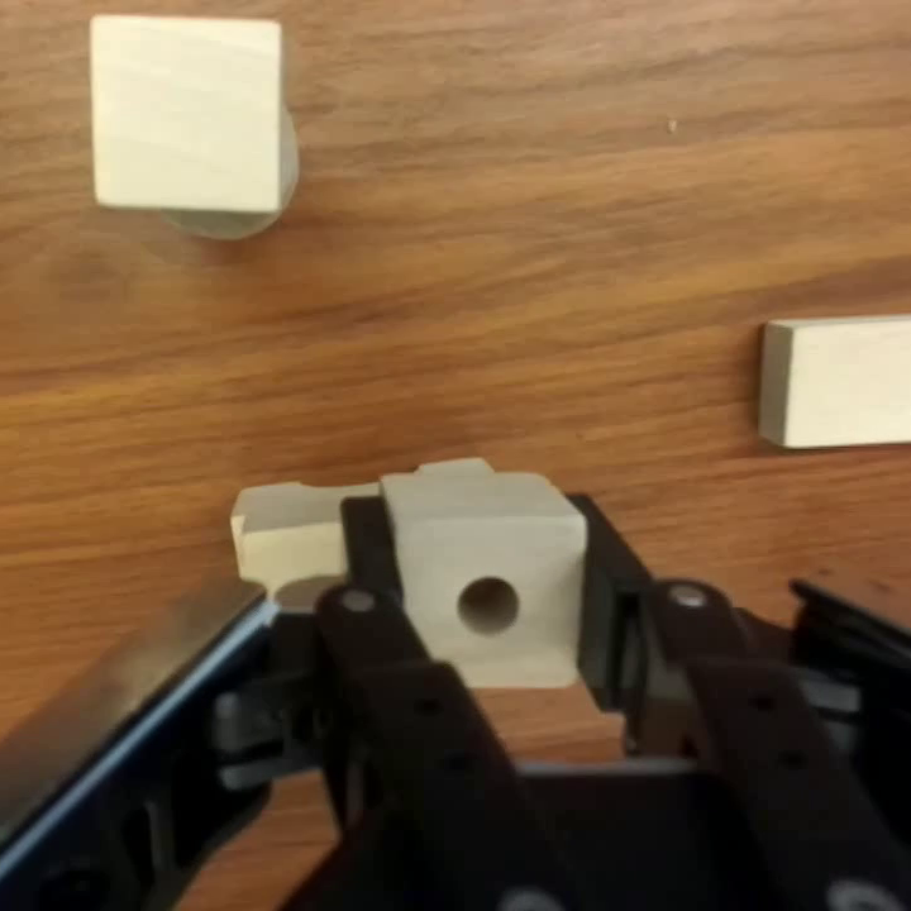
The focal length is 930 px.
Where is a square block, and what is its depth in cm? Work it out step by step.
Pixel: (185, 71)
Edges: (93, 112), (281, 115)
Size in the image = √((281 − 93)² + (115 − 112)²) = 188 px
Actual size ≈ 2.9 cm
Distance from the camera = focal length × actual size ÷ size in the image = 930 × 2.9 ÷ 188 = 14.3 cm
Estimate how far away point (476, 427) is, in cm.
22.8
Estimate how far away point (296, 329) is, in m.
0.224
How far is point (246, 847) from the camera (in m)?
0.251
